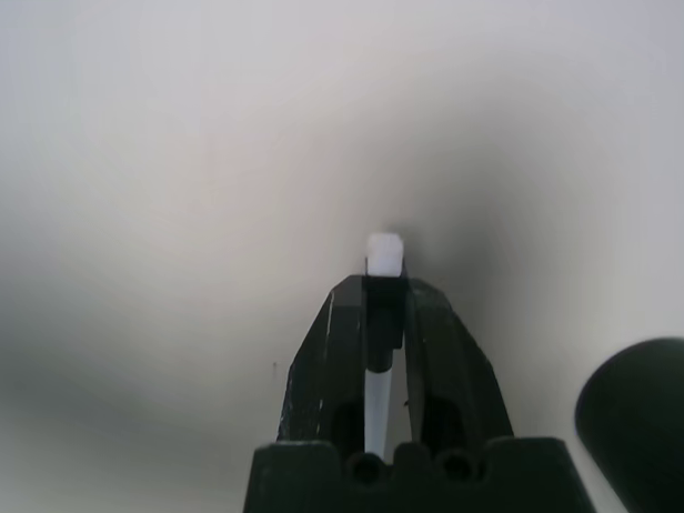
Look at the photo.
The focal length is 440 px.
Input: Which of the spot at (573,191) and the spot at (60,488) is the camera farther from?
Output: the spot at (60,488)
Input: I need the depth offset of the spot at (70,421) relative to the spot at (560,112), please.
Output: 0.030 m
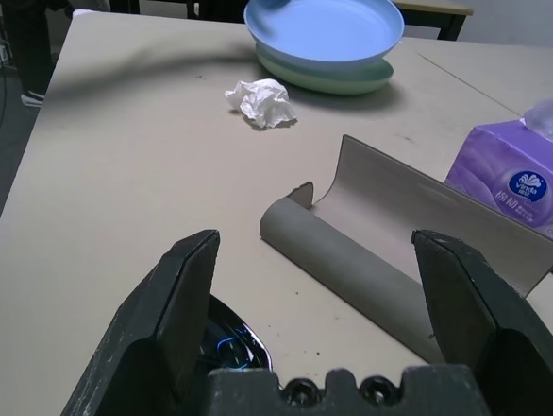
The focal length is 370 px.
Input: Which of the spot at (507,385) and the spot at (201,262) is the camera farther from?
Output: the spot at (201,262)
Input: I need the depth offset of the spot at (70,60) relative to the spot at (172,403), please.
Output: 0.337 m
